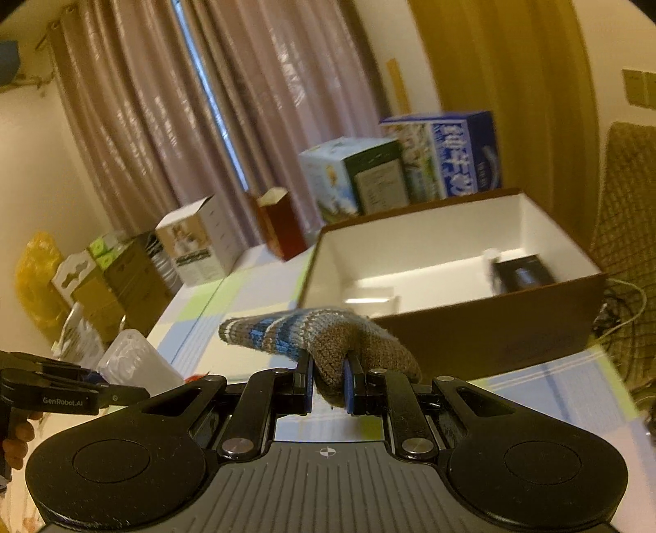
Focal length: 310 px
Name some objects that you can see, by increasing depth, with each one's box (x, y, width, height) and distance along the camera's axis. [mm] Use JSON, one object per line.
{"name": "brown cardboard box", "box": [299, 189, 306, 193], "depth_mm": 263}
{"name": "black box", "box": [492, 255, 64, 39], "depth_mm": 355}
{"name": "blue milk carton box", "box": [381, 111, 120, 92], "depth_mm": 531}
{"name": "brown cardboard box", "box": [248, 187, 60, 74], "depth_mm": 653}
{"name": "white box", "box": [156, 196, 89, 91], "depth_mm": 682}
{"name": "brown cardboard box", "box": [103, 239, 69, 97], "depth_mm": 1230}
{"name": "purple curtain", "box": [48, 0, 336, 245], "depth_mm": 1271}

